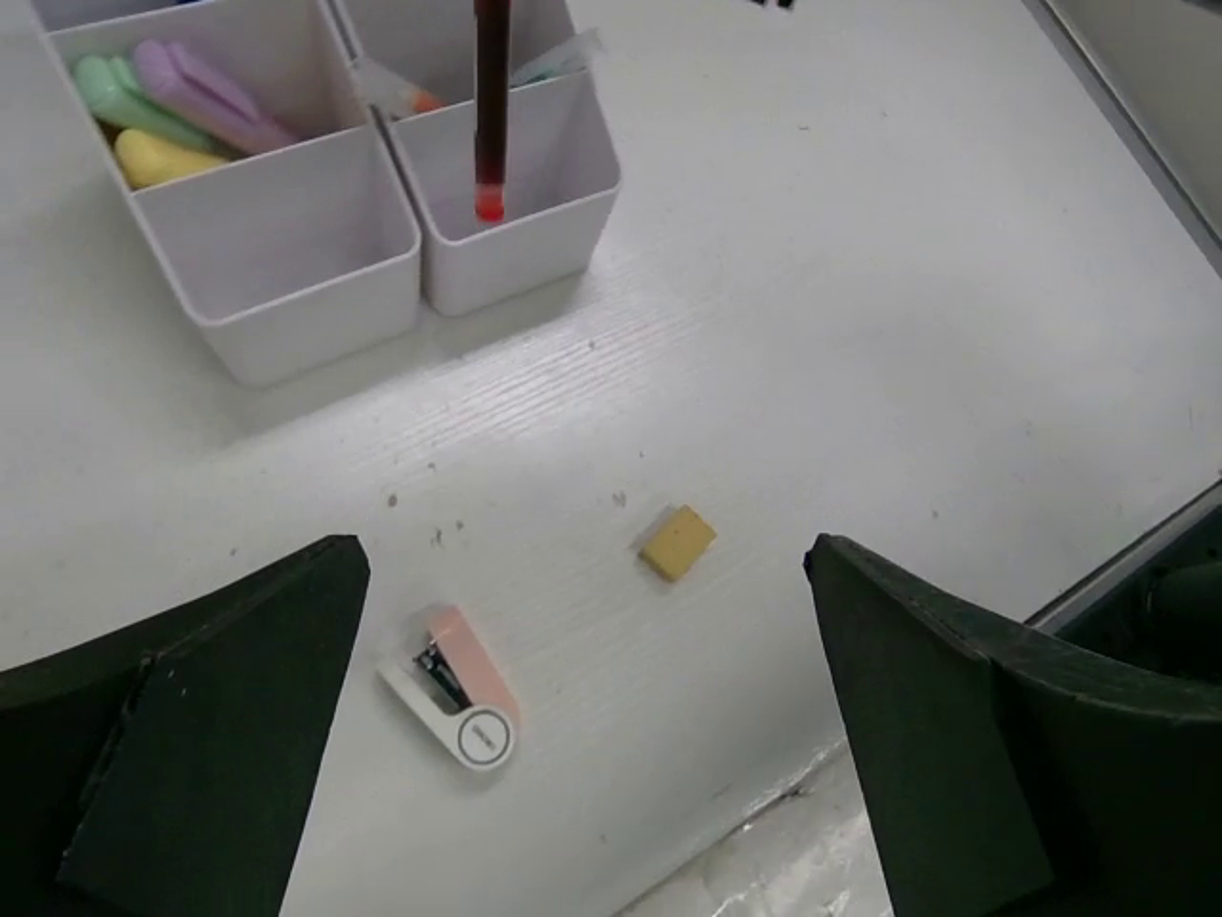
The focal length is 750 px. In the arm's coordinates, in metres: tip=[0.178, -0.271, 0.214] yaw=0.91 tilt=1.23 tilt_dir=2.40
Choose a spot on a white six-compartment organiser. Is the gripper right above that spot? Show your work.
White six-compartment organiser: at (287, 249)
Spot straight below the gripper: (503, 648)
Gap right in the picture: about -0.107 m
Gap up in the picture: about 0.165 m
Picture right, in the arm's axes = (cos(yaw), sin(yaw)) = (cos(0.91), sin(0.91)) = (0.614, 0.790)
Picture up, in the arm's axes = (-sin(yaw), cos(yaw)) = (-0.790, 0.614)
Move = gap right * picture right + gap up * picture up = -0.107 * (0.614, 0.790) + 0.165 * (-0.790, 0.614) = (-0.196, 0.017) m
Target = tip + move = (0.178, -0.271) + (-0.196, 0.017) = (-0.018, -0.254) m
Length of the move = sqrt((-0.196)^2 + 0.017^2) = 0.197 m
Lined up (within 0.02 m)? 0.197 >= 0.02, so no
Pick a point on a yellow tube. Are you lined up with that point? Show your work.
Yellow tube: at (149, 161)
Spot straight below the gripper: (503, 648)
Gap right in the picture: about -0.143 m
Gap up in the picture: about 0.158 m
Picture right, in the arm's axes = (cos(yaw), sin(yaw)) = (cos(0.91), sin(0.91)) = (0.614, 0.790)
Picture up, in the arm's axes = (-sin(yaw), cos(yaw)) = (-0.790, 0.614)
Move = gap right * picture right + gap up * picture up = -0.143 * (0.614, 0.790) + 0.158 * (-0.790, 0.614) = (-0.213, -0.016) m
Target = tip + move = (0.178, -0.271) + (-0.213, -0.016) = (-0.035, -0.287) m
Length of the move = sqrt((-0.213)^2 + (-0.016)^2) = 0.214 m
Lined up (within 0.02 m)? 0.214 >= 0.02, so no
